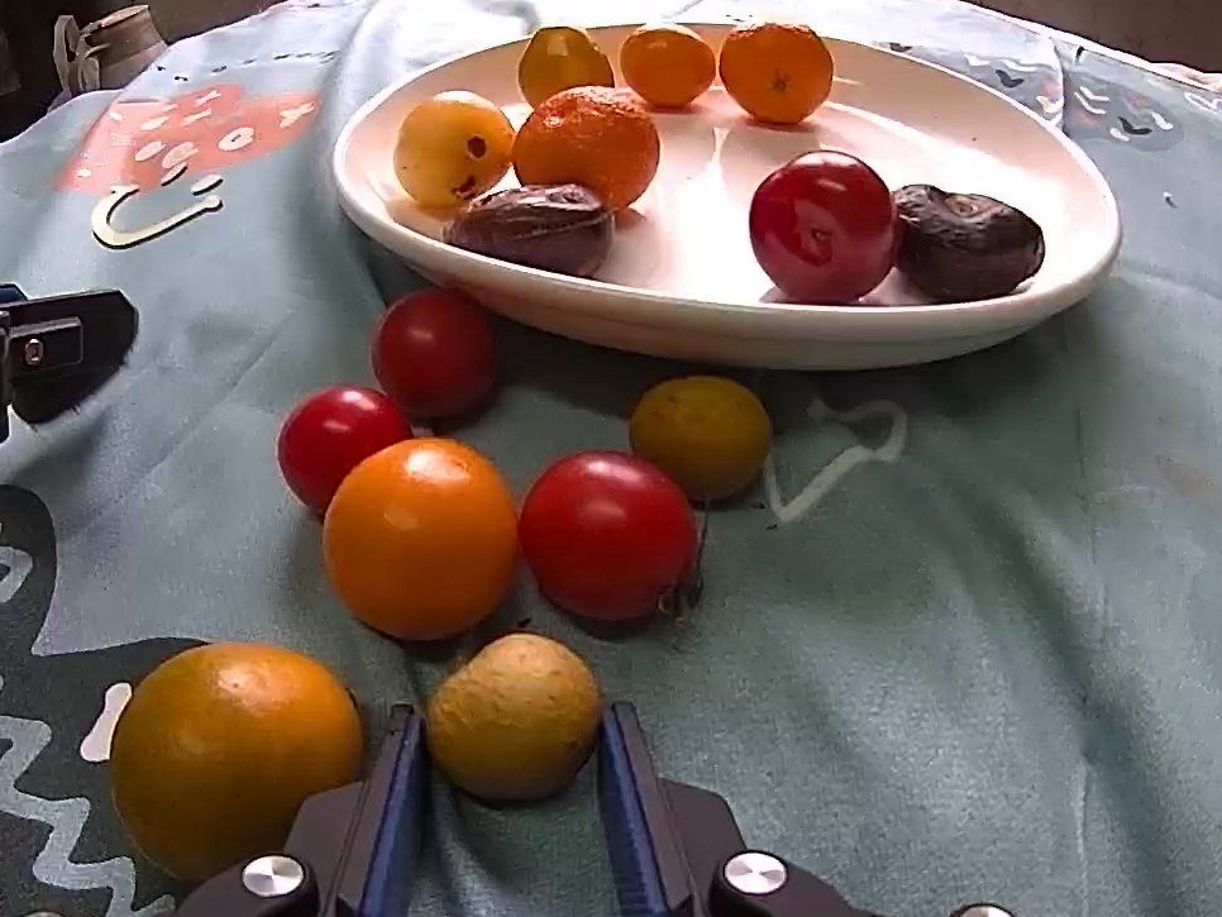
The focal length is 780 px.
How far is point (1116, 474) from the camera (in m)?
0.140
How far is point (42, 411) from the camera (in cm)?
18.3
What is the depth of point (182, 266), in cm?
24.8
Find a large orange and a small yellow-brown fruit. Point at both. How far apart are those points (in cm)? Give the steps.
Large orange: at (235, 758), depth ≈ 10.0 cm
Small yellow-brown fruit: at (514, 716), depth ≈ 11.0 cm
Gap in the image plane ≈ 3.9 cm
Depth gap = 11.0 - 10.0 = 1.0 cm
Distance = √(gap in the image plane² + depth gap²) = √(3.9² + 1.0²) = 4.0 cm
